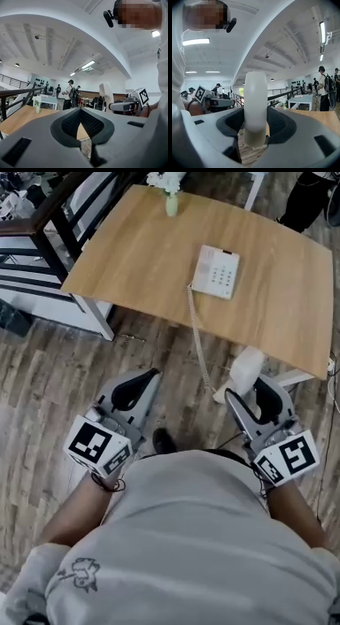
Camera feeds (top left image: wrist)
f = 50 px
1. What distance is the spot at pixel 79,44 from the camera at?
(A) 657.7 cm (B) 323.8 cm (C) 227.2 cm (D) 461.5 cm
C
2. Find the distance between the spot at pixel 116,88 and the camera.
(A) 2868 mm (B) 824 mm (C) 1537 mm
A
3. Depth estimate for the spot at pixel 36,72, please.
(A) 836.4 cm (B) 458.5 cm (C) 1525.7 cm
B
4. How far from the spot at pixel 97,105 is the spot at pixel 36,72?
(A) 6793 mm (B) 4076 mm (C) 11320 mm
A
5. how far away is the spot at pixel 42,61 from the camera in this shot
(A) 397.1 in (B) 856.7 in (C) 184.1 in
C
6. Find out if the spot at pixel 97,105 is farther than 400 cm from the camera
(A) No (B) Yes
A
